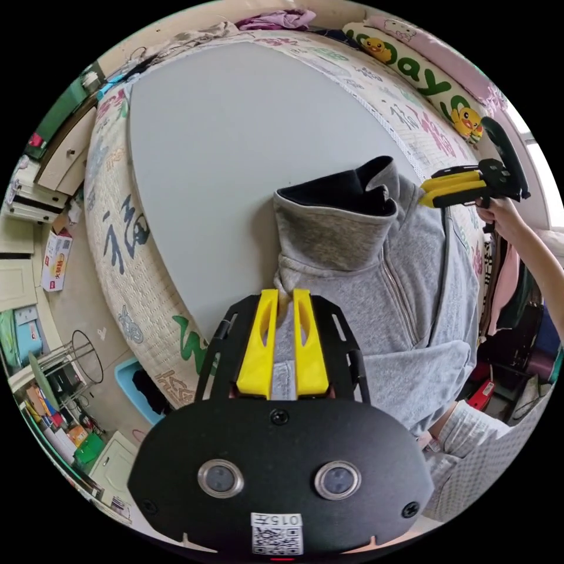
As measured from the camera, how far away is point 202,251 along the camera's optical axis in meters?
0.184

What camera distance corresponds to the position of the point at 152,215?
169 millimetres

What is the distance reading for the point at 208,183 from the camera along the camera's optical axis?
7.02 inches

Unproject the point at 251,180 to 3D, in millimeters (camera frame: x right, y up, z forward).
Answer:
(-42, 140, 186)

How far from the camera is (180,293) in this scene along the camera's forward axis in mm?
183

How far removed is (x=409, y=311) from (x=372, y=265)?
4.40 inches

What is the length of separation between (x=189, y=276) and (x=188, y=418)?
0.174m

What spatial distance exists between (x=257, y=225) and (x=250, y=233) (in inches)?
0.51

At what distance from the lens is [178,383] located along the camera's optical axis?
21.1 centimetres

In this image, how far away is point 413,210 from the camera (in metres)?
0.199

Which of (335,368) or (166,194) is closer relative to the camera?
(335,368)

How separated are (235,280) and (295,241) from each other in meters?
0.084

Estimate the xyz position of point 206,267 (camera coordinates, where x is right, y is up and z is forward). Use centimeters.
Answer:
(-9.3, 2.5, 18.6)

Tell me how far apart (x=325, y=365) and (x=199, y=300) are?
0.562ft

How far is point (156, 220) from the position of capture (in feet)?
0.561

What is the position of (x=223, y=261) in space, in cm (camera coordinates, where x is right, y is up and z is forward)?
(-7.2, 3.2, 18.9)

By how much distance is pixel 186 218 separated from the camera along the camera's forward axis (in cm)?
17.8

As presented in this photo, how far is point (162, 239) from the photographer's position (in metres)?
0.175

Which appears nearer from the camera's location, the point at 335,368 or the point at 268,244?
the point at 335,368

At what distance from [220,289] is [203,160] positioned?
0.610ft
